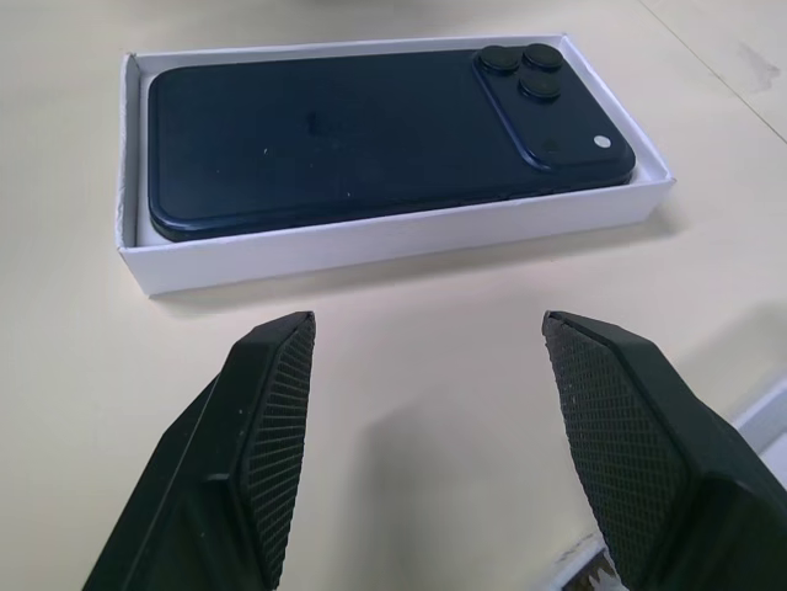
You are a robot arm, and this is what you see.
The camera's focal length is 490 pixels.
> Measured from the phone, is the white box seen at (x=162, y=265) up or down in the camera frame?
down
> Centring the white box seen at (x=162, y=265) horizontally in the frame: does it need to travel right or left?
right
> camera fixed. does the phone move left or right to get centred horizontally?
right
